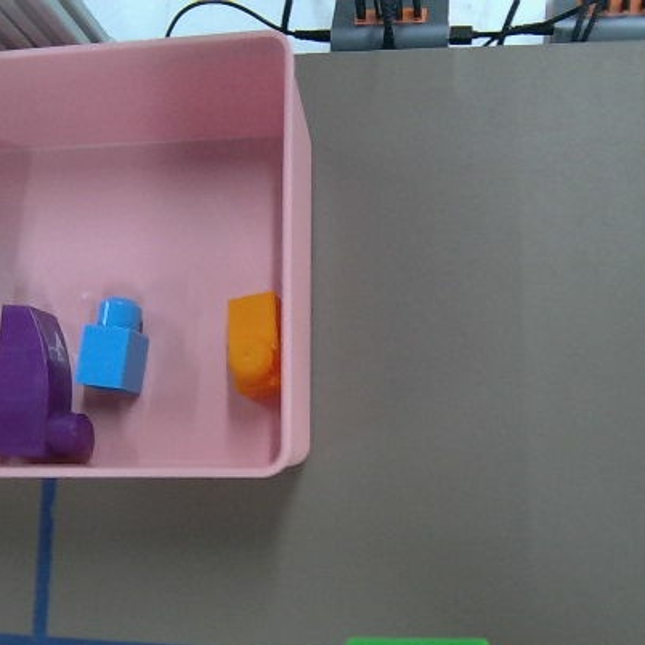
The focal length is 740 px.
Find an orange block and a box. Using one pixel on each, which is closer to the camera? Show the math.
Orange block: pixel (252, 348), depth ≈ 42.5 cm
Box: pixel (138, 172), depth ≈ 51.3 cm
Compare the depths: 42.5 < 51.3
Answer: orange block
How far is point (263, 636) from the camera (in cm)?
45.7
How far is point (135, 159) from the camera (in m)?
0.52
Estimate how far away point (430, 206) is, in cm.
48.5
